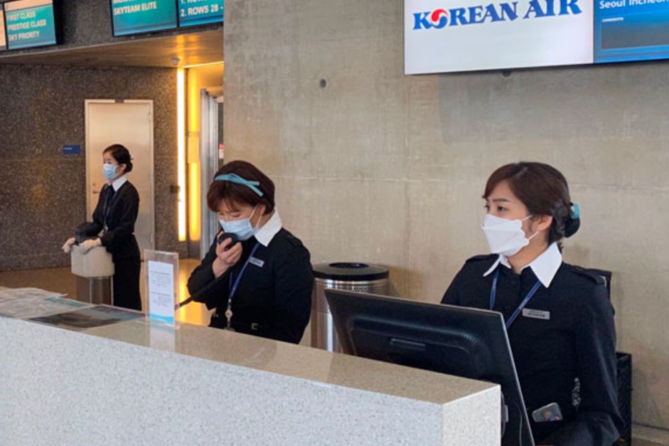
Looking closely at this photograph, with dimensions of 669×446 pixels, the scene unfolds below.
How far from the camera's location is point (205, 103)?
12.1 meters

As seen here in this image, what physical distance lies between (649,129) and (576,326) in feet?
7.94

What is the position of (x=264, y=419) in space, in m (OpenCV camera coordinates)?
(-0.12, 0.32, 1.61)

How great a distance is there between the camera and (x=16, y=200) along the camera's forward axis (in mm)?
11938

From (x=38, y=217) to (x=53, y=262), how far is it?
0.59m

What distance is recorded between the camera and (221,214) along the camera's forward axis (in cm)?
338

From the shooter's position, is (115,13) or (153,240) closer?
(115,13)

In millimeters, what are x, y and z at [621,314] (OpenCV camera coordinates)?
(1354, 430, 4653)

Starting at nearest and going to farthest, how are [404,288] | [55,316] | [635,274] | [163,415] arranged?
[163,415], [55,316], [635,274], [404,288]

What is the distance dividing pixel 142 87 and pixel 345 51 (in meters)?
6.78

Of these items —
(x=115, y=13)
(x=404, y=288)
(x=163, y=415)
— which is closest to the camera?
(x=163, y=415)

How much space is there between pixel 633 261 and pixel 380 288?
1471mm

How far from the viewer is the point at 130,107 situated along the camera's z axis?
12.1 metres

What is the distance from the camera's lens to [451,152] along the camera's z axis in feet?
17.4

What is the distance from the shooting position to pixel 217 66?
11.8 metres

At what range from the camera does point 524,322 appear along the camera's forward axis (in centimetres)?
243

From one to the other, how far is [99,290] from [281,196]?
1543mm

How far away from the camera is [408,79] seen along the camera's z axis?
218 inches

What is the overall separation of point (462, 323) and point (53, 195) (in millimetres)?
10992

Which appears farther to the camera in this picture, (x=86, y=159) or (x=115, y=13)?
(x=86, y=159)

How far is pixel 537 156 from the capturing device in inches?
194

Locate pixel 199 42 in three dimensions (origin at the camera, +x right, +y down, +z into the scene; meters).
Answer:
(-1.25, -1.67, 9.05)

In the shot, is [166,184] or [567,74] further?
[166,184]
